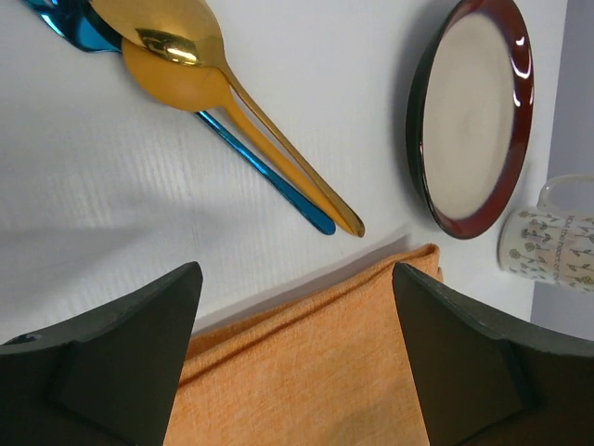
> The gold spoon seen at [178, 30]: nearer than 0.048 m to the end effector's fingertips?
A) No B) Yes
A
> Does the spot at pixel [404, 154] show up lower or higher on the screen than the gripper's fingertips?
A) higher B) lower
A
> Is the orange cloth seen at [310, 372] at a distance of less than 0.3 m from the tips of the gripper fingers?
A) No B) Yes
B
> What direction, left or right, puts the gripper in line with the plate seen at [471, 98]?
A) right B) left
A
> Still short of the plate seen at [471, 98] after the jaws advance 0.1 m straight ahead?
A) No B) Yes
B
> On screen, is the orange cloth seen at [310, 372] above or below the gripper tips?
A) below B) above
A
